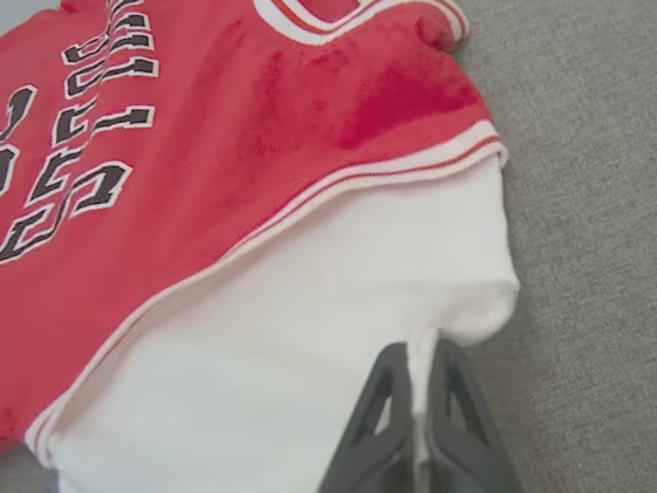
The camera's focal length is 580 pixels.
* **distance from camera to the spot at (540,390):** 145mm.
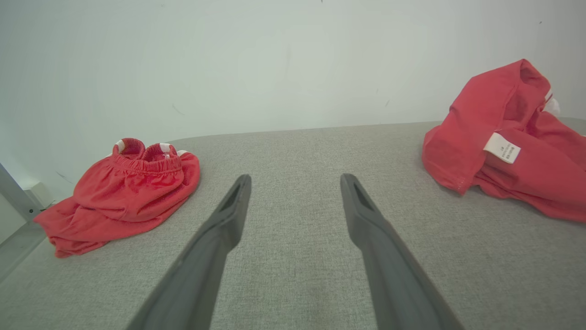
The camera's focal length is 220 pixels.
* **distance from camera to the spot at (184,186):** 288mm.
